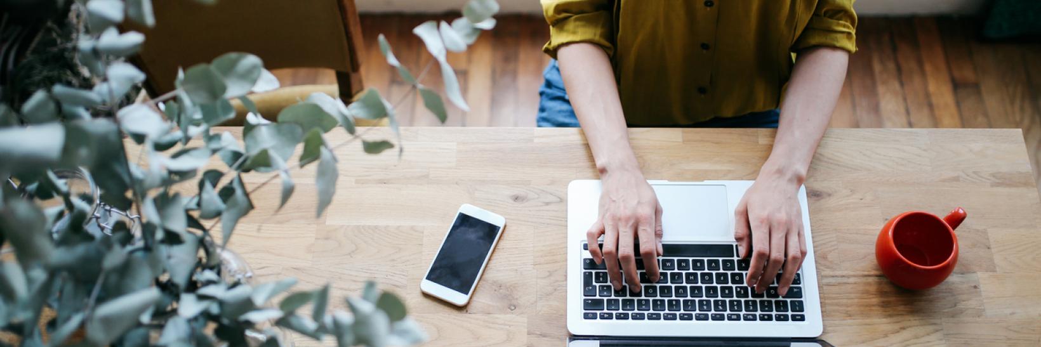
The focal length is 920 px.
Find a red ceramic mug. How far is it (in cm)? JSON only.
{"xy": [918, 248], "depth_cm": 115.3}
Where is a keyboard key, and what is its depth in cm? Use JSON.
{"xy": [699, 250], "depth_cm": 114.6}
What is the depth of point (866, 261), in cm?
114.8
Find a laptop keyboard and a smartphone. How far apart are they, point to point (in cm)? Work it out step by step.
Laptop keyboard: pixel (690, 290), depth ≈ 112.5 cm
Smartphone: pixel (463, 255), depth ≈ 115.4 cm
Offset in the image plane ≈ 28.1 cm
Depth offset = 115.4 - 112.5 = 2.9 cm
Distance = √(offset in the image plane² + depth offset²) = √(28.1² + 2.9²) = 28.2 cm
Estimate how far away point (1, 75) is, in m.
0.765
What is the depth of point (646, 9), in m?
1.312
